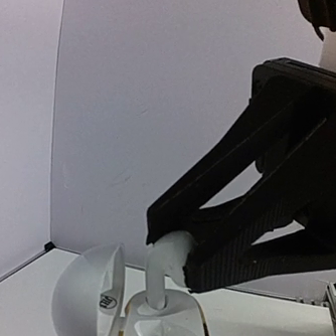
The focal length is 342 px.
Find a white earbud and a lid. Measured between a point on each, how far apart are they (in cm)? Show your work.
White earbud: pixel (165, 259), depth ≈ 9.7 cm
Lid: pixel (85, 299), depth ≈ 8.6 cm
Difference across the image ≈ 2.3 cm
Depth difference = 9.7 - 8.6 = 1.1 cm
Straight-line distance = √(difference across the image² + depth difference²) = √(2.3² + 1.1²) = 2.5 cm
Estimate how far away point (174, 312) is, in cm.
8.7
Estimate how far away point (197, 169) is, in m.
0.11
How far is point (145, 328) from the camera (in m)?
0.08
